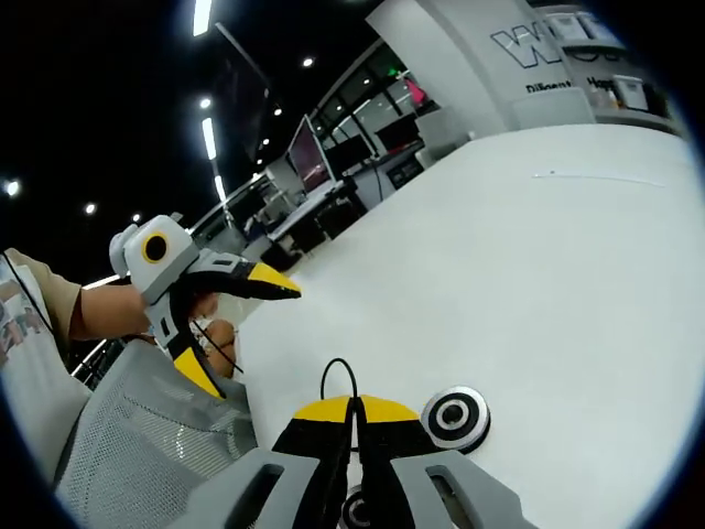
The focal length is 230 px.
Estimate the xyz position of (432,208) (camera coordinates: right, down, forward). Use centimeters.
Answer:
(15.0, -13.6, 42.4)

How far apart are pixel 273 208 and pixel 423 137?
2.681 metres

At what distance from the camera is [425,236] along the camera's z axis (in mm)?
349

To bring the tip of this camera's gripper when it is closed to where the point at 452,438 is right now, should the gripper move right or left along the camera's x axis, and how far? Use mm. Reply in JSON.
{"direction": "right", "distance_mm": 50}

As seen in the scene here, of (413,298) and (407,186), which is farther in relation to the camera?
(407,186)

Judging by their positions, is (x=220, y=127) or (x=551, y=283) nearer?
(x=551, y=283)

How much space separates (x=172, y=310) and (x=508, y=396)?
0.275 m

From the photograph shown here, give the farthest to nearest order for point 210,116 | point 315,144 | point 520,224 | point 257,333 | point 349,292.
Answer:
point 210,116, point 315,144, point 257,333, point 349,292, point 520,224

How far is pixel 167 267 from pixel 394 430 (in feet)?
0.719

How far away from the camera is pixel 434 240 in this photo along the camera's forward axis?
0.322 meters

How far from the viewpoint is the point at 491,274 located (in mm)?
205

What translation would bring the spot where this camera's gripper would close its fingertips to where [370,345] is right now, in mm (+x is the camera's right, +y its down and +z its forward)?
(11, 6, 101)

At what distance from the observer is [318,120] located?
3683 mm

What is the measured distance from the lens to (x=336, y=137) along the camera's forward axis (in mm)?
3806

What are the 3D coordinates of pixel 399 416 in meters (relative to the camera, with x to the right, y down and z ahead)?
(0.017, 0.053, 0.078)

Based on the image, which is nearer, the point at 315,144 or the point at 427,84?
the point at 315,144

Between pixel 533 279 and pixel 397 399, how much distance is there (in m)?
0.160

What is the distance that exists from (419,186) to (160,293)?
63.9 centimetres

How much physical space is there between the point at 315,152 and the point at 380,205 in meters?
0.254

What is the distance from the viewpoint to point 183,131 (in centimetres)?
180.5

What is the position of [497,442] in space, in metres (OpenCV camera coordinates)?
(0.083, 0.097, 0.092)

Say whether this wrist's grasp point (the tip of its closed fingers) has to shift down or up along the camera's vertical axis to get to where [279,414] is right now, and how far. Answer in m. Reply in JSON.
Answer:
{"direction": "down", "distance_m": 0.082}

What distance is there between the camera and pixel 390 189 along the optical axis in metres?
1.994

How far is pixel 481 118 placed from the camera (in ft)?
5.042

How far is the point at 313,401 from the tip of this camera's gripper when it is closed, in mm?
105

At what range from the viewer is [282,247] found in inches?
147.38

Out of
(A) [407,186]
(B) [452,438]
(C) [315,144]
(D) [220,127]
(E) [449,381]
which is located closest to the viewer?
(B) [452,438]
